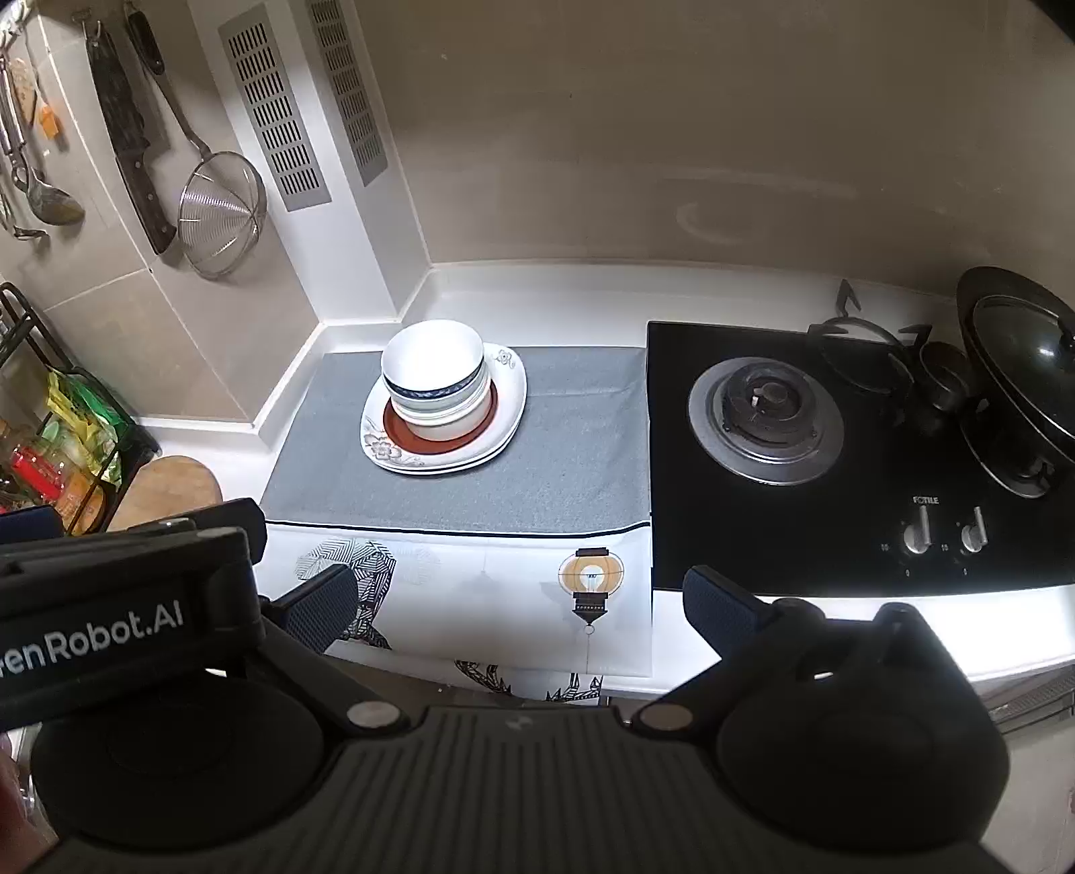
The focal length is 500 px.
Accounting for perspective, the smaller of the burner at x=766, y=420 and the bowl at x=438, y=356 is the bowl.
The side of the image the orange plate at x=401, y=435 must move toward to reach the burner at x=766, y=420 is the right.
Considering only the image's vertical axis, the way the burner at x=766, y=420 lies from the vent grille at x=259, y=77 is down.
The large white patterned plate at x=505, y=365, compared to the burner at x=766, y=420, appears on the left side in the image.
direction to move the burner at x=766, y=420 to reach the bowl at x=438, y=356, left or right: left
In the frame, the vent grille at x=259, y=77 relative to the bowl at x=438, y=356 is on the left.
